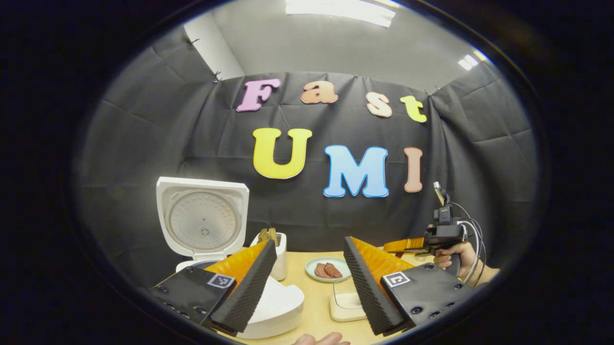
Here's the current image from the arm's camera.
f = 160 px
Need the farther of the spot at pixel (210, 114) and the spot at pixel (262, 68) from the camera.
Answer: the spot at pixel (262, 68)
Range to the spot at pixel (290, 181)?
Answer: 33.0in
Could you figure out which of the spot at pixel (355, 65) and the spot at pixel (378, 192) is farther away?
Answer: the spot at pixel (355, 65)
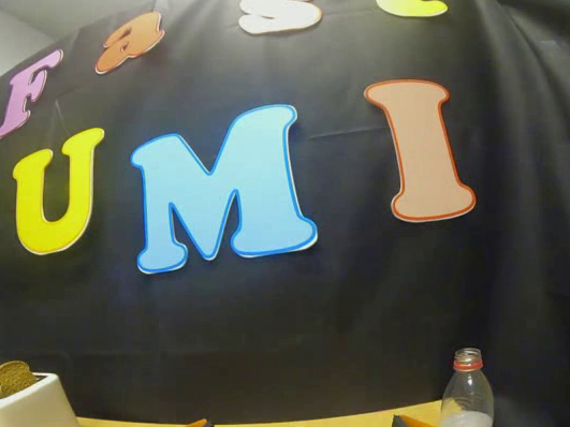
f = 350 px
Need the farther of the spot at pixel (50, 113) and the spot at pixel (191, 163) from the camera.
Answer: the spot at pixel (50, 113)
Range to the spot at pixel (335, 315)?
Answer: 21.4in
Could you figure out which of the spot at pixel (356, 112) and the spot at pixel (115, 120) is farther away?
Answer: the spot at pixel (115, 120)
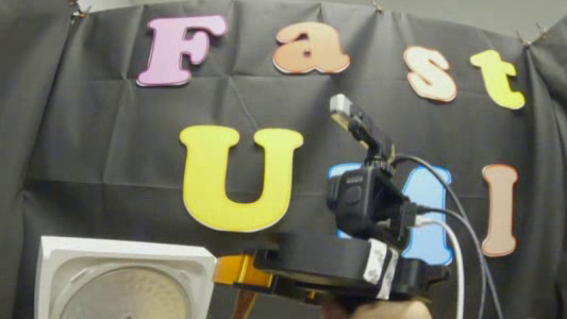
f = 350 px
Need the farther of the spot at pixel (360, 42) and the spot at pixel (56, 269) from the camera.
Answer: the spot at pixel (360, 42)
Range to the spot at pixel (387, 3)?
Answer: 93.9in
